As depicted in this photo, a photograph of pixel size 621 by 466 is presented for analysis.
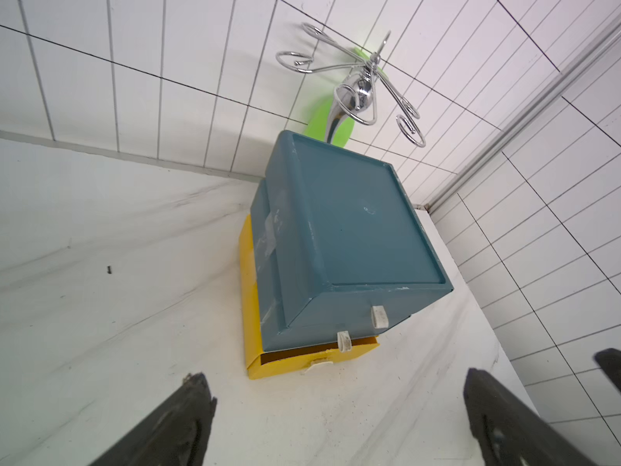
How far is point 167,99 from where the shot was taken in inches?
17.87

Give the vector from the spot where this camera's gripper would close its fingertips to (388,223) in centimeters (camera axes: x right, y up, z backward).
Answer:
(8.8, 6.1, -21.5)

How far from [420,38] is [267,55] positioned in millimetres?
278

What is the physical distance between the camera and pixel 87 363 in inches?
11.88

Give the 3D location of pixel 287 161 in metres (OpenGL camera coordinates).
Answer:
(-0.025, 0.075, -0.297)

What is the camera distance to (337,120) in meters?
0.422

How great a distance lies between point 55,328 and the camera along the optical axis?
12.08 inches

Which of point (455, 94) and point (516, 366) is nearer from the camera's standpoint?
point (455, 94)

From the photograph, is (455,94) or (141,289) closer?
(141,289)

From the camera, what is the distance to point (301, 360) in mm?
347

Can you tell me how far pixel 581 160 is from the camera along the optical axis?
0.558 meters

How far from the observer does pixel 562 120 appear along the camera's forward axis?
0.590m

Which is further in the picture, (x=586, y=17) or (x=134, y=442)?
(x=586, y=17)

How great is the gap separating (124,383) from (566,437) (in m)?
0.879

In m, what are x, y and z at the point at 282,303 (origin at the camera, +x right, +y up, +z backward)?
(-0.027, -0.067, -0.270)

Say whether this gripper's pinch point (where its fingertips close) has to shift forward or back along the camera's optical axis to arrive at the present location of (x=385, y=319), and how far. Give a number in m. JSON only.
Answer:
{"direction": "forward", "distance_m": 0.182}

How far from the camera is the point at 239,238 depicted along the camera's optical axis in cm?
46.1

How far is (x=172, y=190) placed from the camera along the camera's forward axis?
0.476m

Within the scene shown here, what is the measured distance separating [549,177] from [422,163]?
308 mm

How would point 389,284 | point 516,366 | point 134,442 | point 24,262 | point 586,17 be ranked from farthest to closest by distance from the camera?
point 516,366
point 586,17
point 24,262
point 389,284
point 134,442

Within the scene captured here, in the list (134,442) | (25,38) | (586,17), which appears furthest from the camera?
(586,17)

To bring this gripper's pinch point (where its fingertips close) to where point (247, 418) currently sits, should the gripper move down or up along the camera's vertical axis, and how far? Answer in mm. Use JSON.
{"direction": "down", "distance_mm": 166}

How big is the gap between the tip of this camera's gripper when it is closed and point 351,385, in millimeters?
371

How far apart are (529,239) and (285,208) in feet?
2.302

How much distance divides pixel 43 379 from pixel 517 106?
97.7 cm

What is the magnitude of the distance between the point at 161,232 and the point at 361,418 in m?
0.407

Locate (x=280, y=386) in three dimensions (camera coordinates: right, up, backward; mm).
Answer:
(-41, -200, -369)
